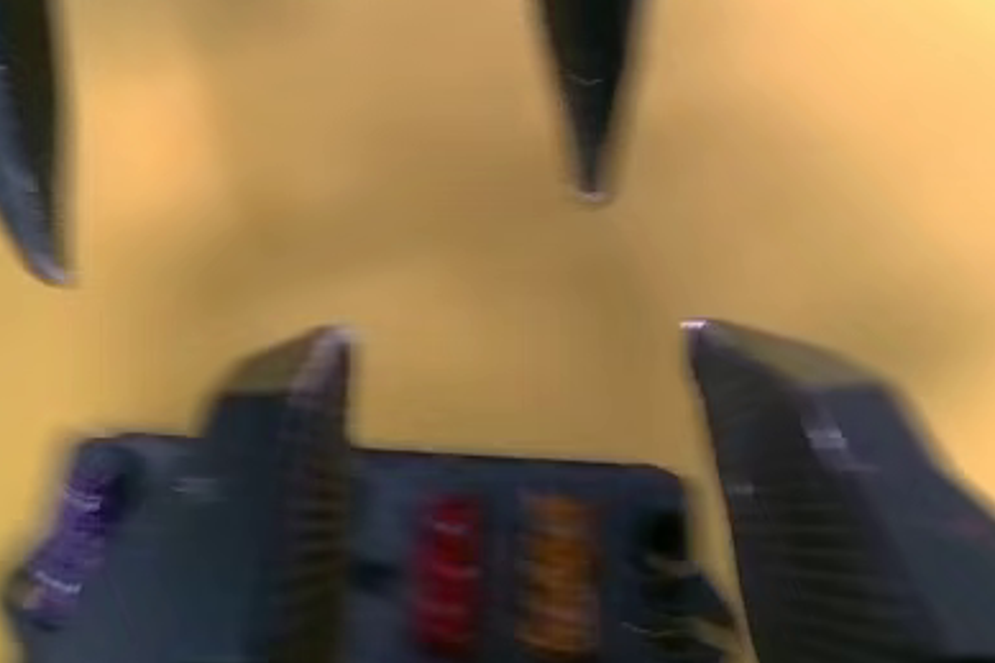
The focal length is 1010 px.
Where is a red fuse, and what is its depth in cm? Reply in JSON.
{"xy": [446, 592], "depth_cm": 13.5}
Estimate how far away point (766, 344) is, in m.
0.094
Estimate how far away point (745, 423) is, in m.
0.090
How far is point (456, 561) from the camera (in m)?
0.137
